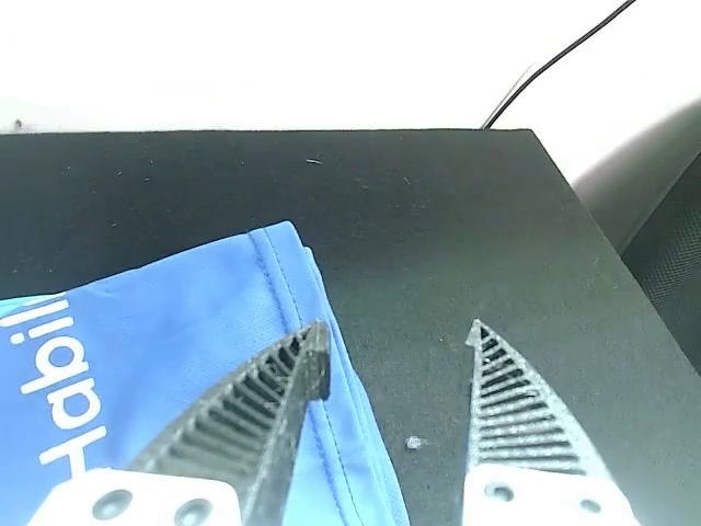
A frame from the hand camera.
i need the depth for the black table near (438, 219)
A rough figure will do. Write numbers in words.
Three hundred thirteen millimetres
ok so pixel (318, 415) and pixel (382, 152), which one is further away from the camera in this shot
Pixel (382, 152)
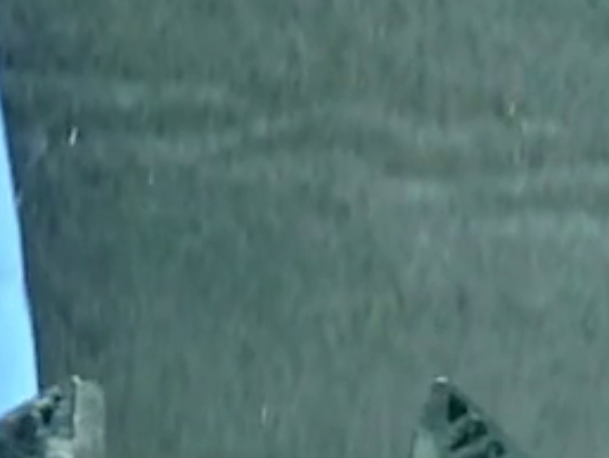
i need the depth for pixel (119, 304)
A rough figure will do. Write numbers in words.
One hundred fifty-six millimetres
